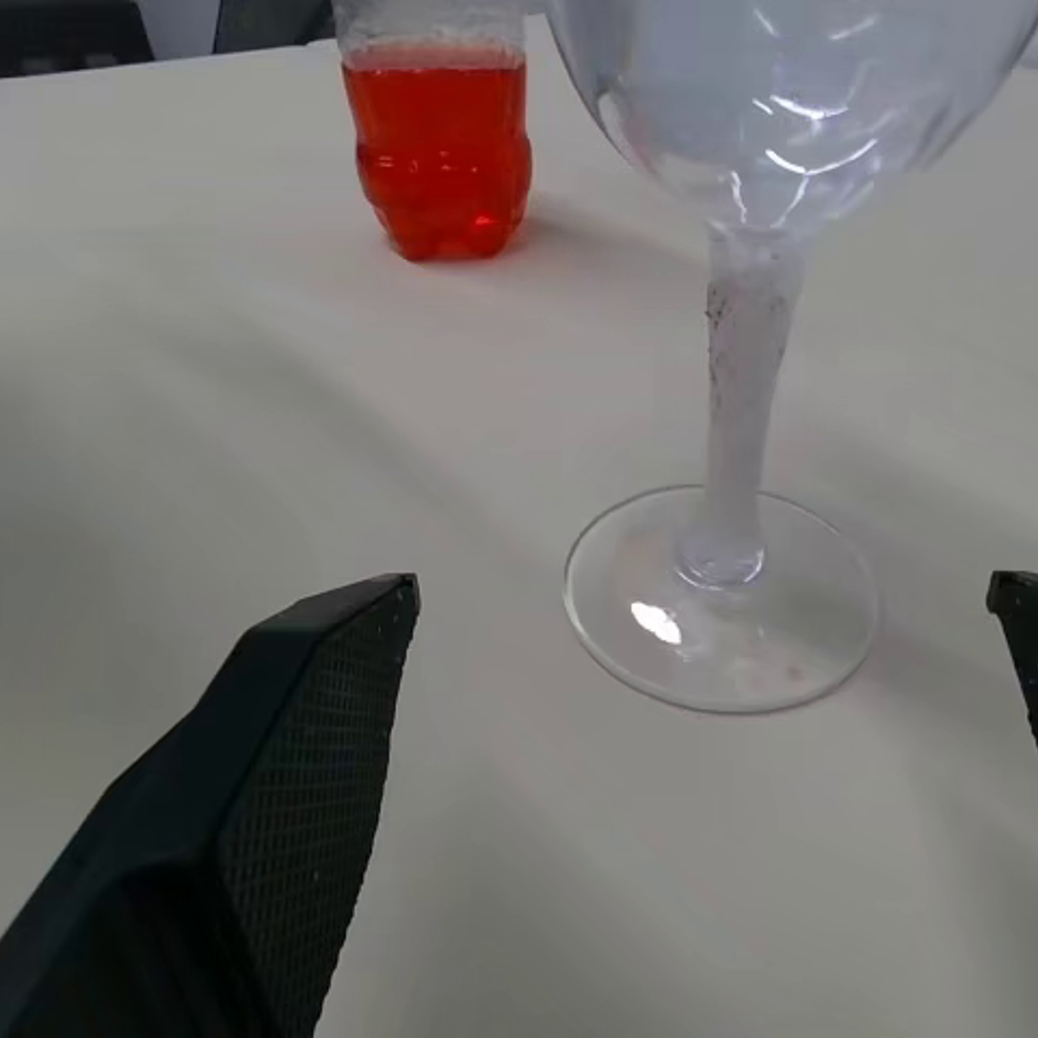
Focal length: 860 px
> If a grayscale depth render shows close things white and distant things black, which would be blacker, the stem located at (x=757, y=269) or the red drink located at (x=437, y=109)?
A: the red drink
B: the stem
A
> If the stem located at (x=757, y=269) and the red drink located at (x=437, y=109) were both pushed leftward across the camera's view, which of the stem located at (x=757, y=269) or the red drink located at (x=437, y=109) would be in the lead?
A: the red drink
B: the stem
A
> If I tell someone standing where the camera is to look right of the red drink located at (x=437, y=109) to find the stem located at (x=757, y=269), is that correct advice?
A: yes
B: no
A
